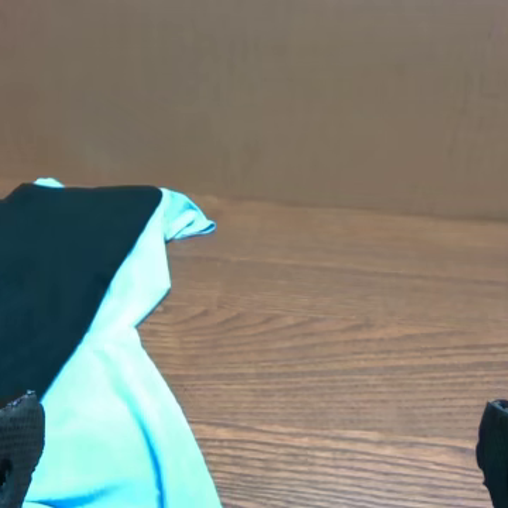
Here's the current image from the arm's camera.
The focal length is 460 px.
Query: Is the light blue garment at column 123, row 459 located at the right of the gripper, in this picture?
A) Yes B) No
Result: B)
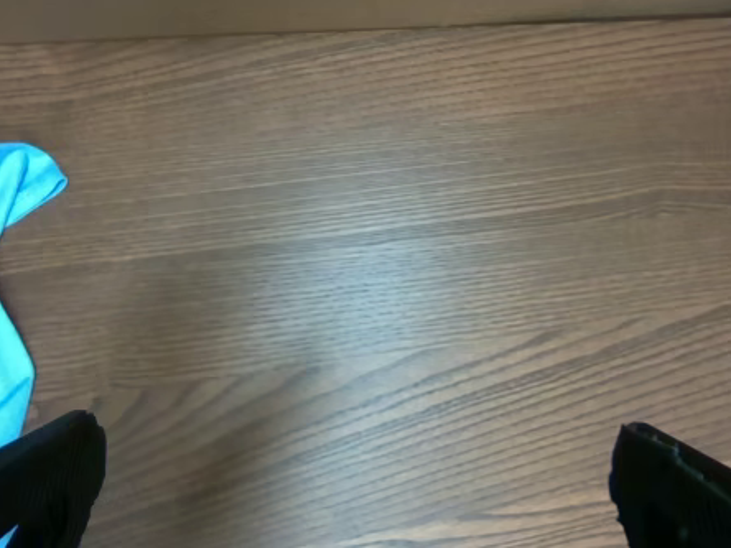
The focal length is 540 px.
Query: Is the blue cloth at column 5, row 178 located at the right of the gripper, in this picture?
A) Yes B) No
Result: B)
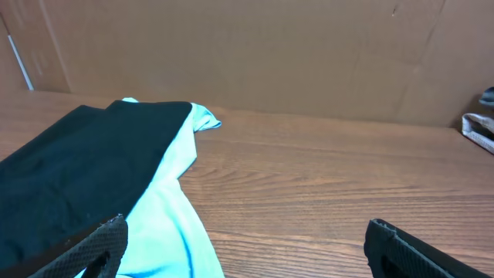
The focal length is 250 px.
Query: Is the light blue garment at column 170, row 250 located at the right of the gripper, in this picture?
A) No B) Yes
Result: A)
